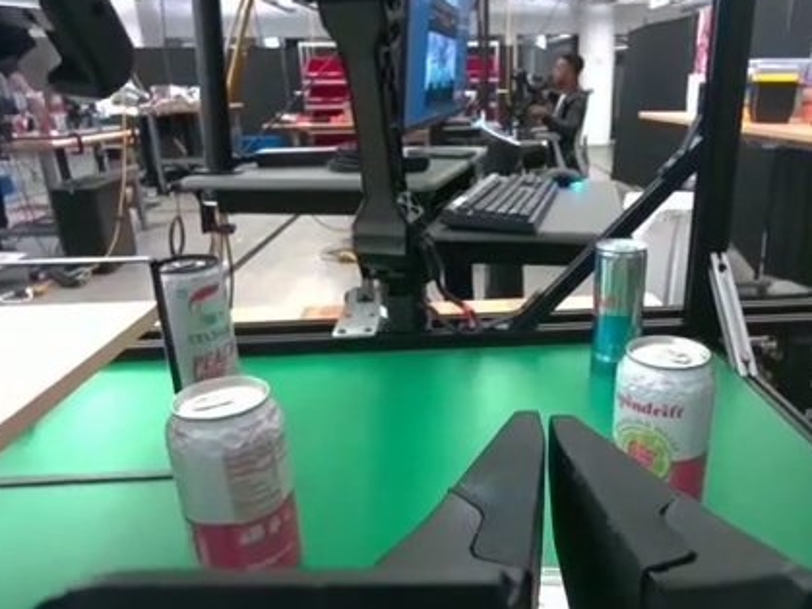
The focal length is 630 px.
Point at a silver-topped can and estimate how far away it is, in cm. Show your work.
Position in the image: (619, 253)
Edge pixels: (613, 365), (622, 240)
Size in pixels = √((622 - 613)² + (365 - 240)²) = 125 px
Real size ≈ 13.3 cm
Distance = focal length · real size / size in pixels = 630 · 13.3 / 125 = 67.0 cm
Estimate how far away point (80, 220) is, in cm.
376.6
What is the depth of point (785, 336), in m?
0.78
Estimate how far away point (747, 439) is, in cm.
55.1
